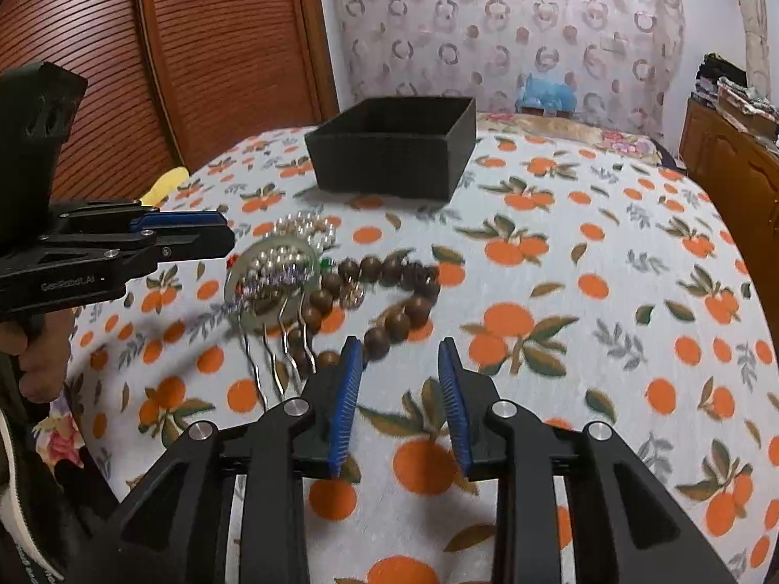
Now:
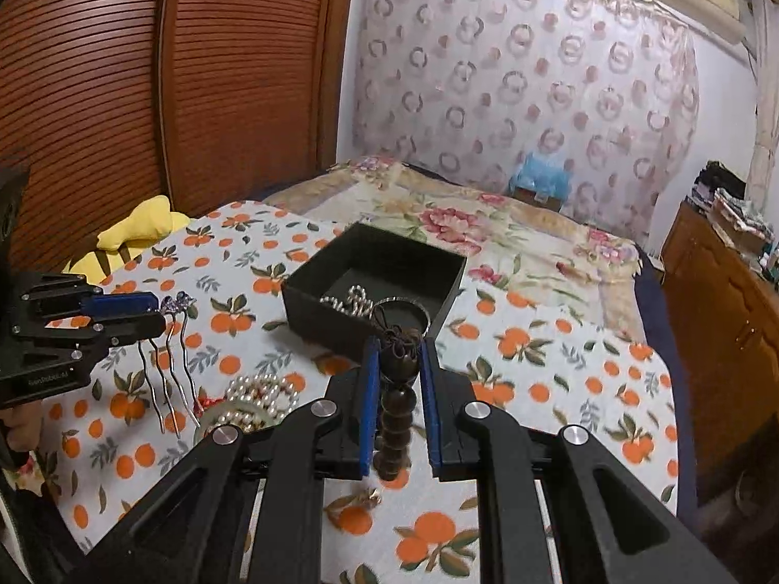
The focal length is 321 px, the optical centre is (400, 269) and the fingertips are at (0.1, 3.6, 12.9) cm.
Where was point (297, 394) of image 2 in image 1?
[334, 228]
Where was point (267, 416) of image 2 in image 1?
[306, 245]
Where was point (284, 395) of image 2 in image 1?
[320, 233]
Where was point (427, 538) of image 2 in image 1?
[503, 332]
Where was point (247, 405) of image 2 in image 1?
[282, 237]
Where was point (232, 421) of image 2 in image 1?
[267, 262]
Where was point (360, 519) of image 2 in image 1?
[418, 324]
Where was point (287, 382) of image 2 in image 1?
[322, 219]
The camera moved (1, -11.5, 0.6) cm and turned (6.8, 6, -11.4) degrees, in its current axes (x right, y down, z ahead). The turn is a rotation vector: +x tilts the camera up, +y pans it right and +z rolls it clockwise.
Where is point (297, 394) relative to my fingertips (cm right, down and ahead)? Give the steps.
Same point in image 1: (334, 228)
Lens distortion: too large to triangulate
Estimated depth ~ 23.3 cm
Right of the camera ~ -8.2 cm
Down from the camera ~ 10.0 cm
Offset = (right, down, depth) - fingertips = (-8.2, 10.0, 23.3) - (0.1, 3.6, 12.9) = (-8.3, 6.4, 10.4) cm
Is that point where the fingertips would close? no
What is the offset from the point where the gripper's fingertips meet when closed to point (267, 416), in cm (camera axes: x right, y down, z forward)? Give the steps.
Same point in image 1: (306, 245)
Lens distortion: too large to triangulate
Estimated depth ~ 19.9 cm
Right of the camera ~ -9.5 cm
Down from the camera ~ 10.6 cm
Offset = (right, down, depth) - fingertips = (-9.5, 10.6, 19.9) - (0.1, 3.6, 12.9) = (-9.6, 7.0, 7.0) cm
Is that point where the fingertips would close? no
